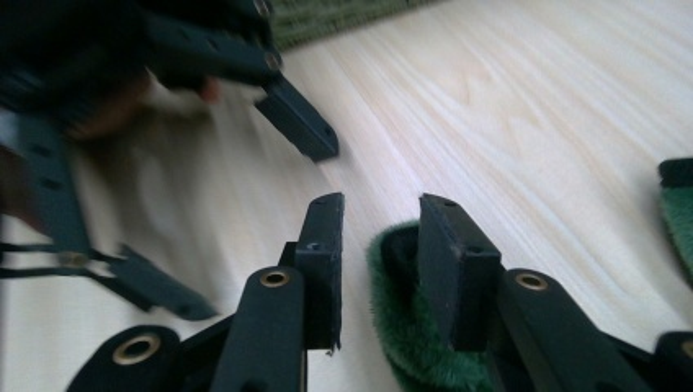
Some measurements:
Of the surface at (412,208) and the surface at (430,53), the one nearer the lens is the surface at (412,208).
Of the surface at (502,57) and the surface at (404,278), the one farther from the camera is the surface at (502,57).
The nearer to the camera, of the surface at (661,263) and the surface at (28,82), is the surface at (28,82).
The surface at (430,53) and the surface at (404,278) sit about 14.7cm from each other.
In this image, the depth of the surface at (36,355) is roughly 14.1cm.
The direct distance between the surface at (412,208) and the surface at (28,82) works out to 14.2cm.
